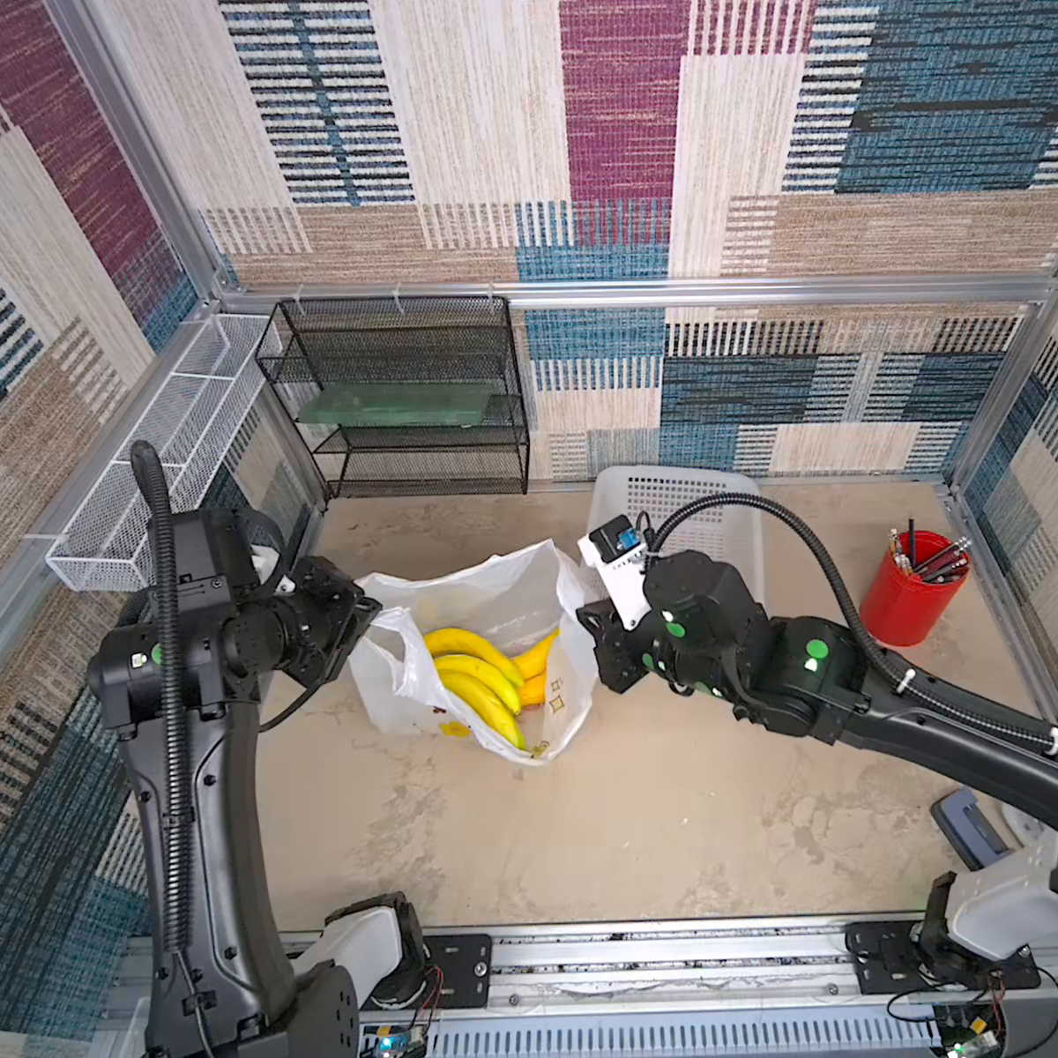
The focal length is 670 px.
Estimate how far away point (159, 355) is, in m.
0.845
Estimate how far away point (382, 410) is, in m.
0.963
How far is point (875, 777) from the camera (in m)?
0.893
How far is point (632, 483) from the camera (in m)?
1.123
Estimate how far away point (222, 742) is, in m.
0.393
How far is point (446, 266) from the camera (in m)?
0.940
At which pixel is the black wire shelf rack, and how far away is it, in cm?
(400, 365), 119.7 cm
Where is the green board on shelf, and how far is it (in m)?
(403, 406), 0.963 m
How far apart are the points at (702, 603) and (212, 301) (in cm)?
86.8
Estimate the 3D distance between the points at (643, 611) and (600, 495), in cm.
51.0
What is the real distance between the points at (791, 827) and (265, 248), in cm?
103.9
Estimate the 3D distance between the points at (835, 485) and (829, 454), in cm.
5.8
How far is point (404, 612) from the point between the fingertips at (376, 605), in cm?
2.9
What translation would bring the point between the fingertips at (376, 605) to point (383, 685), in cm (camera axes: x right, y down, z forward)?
-0.2, 8.5, 2.3
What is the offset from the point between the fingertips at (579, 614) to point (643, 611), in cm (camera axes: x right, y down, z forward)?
6.1, -1.1, -8.1
